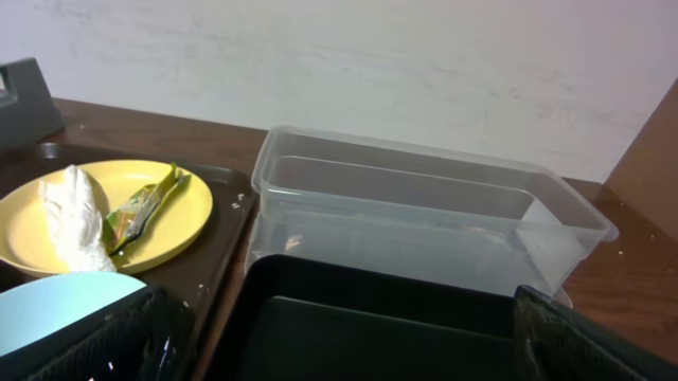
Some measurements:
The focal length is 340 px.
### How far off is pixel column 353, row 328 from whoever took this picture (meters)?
About 0.287m

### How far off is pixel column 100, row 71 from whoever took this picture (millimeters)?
About 562mm

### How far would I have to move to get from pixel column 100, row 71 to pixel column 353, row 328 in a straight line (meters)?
About 0.579m

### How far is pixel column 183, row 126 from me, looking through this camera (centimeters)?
About 56.8cm

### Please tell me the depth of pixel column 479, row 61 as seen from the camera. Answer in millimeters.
About 552mm

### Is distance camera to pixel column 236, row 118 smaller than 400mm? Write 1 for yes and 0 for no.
0

